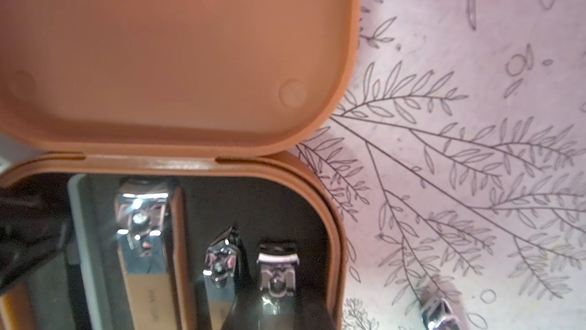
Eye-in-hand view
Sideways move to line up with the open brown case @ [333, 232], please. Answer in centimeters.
Right: 1.7 cm
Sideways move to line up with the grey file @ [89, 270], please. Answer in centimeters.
Left: 6.3 cm
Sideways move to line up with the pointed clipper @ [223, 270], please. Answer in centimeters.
Left: 1.8 cm
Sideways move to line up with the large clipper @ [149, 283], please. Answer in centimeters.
Left: 4.0 cm
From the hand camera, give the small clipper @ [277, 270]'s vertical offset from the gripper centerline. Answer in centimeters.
Up: 1.6 cm
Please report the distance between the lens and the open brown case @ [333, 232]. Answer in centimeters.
About 8.5 cm
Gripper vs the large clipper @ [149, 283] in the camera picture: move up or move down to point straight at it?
Up
